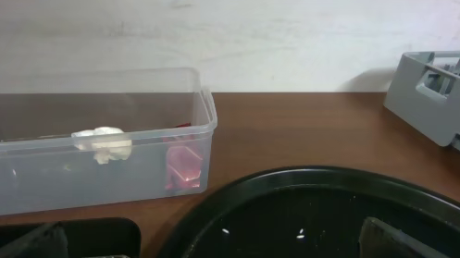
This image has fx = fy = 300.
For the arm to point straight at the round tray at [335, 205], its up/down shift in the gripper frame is 16 cm down.
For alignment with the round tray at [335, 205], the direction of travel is right.
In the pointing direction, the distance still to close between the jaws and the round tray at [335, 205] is 20 cm.
